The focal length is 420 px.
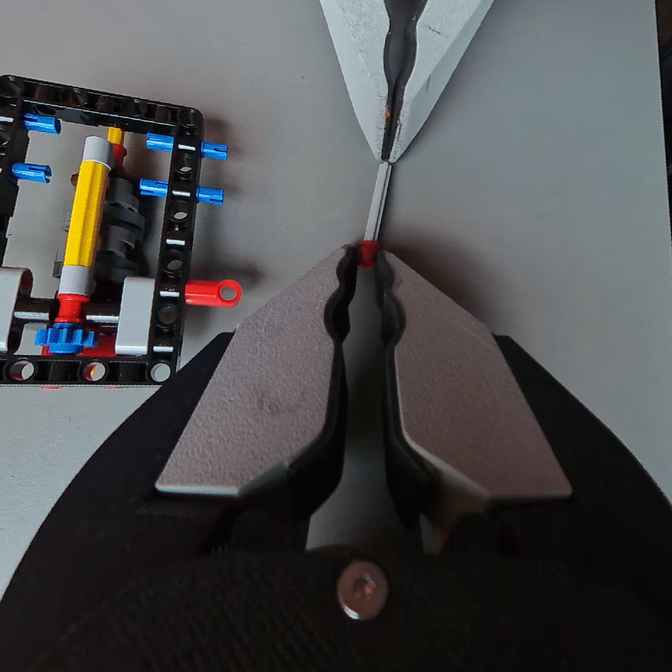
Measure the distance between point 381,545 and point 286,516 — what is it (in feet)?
0.251

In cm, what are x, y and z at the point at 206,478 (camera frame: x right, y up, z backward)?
(-2.0, -2.2, -7.0)

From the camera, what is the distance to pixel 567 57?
0.538 ft

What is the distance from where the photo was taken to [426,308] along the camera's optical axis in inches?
4.03

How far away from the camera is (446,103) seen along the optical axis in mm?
160

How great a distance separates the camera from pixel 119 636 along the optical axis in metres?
0.052

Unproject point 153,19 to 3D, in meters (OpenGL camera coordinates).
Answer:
(-0.073, 0.128, -0.163)

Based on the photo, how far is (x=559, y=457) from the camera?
0.069 metres

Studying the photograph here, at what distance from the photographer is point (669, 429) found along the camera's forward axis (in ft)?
0.473

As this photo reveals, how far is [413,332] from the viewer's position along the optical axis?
95mm

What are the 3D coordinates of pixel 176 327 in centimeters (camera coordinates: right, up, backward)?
(-4.4, 0.4, -12.3)

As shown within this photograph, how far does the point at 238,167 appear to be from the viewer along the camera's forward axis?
0.510 ft

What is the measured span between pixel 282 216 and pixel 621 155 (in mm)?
140

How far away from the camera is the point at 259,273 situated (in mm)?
150
